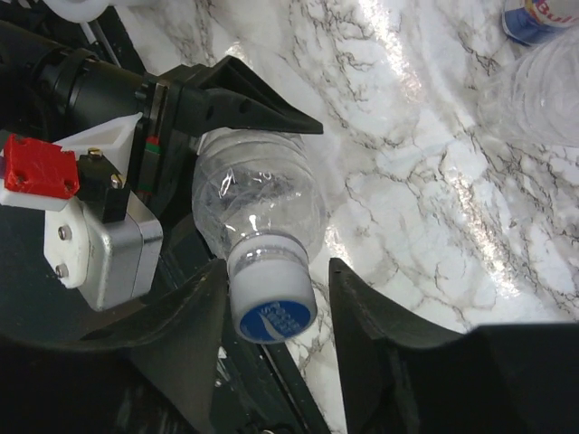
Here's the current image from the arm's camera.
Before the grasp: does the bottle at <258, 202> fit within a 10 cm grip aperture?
yes
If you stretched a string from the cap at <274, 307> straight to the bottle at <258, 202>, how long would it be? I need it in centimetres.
4.8 cm
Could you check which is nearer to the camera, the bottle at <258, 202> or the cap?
the cap
